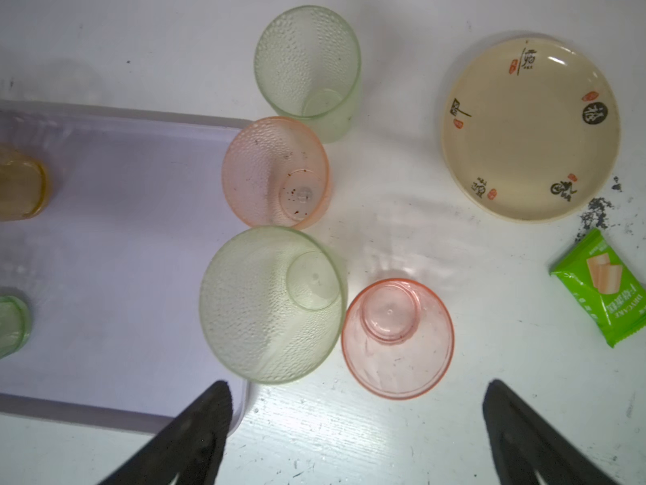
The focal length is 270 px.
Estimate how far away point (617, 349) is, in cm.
24.3
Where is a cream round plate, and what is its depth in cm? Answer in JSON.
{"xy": [531, 135], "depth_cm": 24.9}
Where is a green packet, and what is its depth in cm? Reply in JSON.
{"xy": [606, 288], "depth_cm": 22.8}
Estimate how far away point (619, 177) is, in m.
0.248
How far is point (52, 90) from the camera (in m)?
0.275
